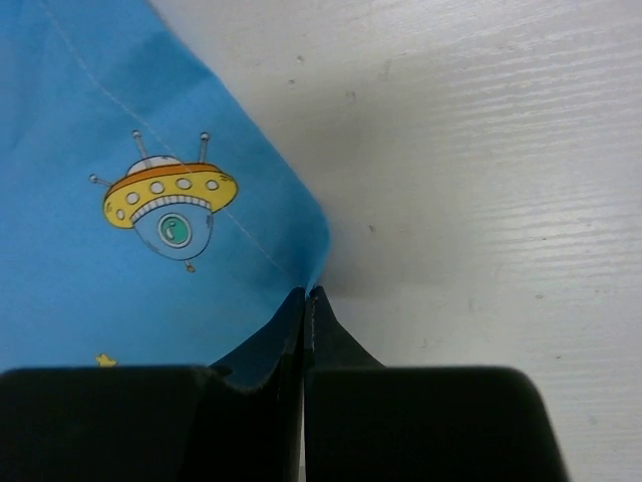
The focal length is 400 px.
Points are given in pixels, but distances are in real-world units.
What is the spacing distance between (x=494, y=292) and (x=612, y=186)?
4.9 centimetres

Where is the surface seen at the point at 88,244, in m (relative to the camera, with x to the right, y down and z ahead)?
(-0.090, 0.000, 0.152)

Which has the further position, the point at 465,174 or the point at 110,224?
the point at 110,224

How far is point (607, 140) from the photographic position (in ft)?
0.368

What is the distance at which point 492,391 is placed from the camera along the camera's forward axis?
0.105ft

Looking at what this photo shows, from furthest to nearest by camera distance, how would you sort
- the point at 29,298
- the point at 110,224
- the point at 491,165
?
the point at 29,298 → the point at 110,224 → the point at 491,165

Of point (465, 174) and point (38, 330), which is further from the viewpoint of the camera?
point (38, 330)

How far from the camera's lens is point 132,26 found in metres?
0.118

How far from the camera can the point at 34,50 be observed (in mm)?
124

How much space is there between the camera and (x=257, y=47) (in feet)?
0.383

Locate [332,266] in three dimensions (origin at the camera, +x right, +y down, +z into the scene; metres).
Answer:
(0.004, 0.008, 0.146)

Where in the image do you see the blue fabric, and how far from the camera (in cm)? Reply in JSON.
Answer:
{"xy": [130, 271], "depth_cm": 15.5}

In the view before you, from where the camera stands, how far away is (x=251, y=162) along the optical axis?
13.2 cm

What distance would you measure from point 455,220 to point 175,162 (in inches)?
3.77

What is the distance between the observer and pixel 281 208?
0.137 m

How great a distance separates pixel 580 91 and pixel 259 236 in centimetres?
10.7

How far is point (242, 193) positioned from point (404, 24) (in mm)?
71

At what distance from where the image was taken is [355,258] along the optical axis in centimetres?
14.3
